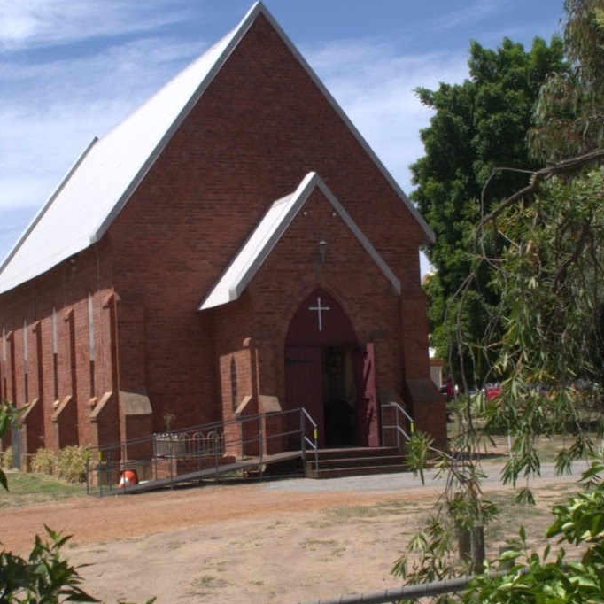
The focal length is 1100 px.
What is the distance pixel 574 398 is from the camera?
642cm

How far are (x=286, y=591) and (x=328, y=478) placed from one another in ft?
44.4

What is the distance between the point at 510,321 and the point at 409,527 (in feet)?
29.1

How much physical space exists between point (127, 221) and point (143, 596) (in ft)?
57.5

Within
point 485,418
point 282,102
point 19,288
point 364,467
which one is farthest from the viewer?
point 19,288

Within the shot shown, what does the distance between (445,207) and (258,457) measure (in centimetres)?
2163

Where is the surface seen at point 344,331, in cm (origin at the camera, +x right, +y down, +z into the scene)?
(104, 73, 2715)

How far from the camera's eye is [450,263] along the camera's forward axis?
141 feet

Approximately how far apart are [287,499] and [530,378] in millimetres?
14298

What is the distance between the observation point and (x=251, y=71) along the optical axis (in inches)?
1159

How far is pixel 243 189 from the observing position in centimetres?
2894

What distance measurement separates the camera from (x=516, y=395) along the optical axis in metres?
6.08

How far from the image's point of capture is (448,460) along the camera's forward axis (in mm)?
6718

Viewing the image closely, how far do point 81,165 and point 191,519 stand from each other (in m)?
27.2

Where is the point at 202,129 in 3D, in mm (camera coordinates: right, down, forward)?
(-2588, -4475, 28695)

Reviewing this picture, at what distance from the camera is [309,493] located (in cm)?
2098

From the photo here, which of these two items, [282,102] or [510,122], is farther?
[510,122]

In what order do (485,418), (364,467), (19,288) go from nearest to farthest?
(485,418) < (364,467) < (19,288)

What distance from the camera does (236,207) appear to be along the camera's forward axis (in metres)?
28.8

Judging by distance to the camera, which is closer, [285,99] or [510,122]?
[285,99]

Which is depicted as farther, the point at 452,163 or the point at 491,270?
the point at 452,163

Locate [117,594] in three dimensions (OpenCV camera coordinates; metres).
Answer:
(-1.85, 2.94, 11.06)

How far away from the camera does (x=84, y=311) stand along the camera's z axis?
3014 cm
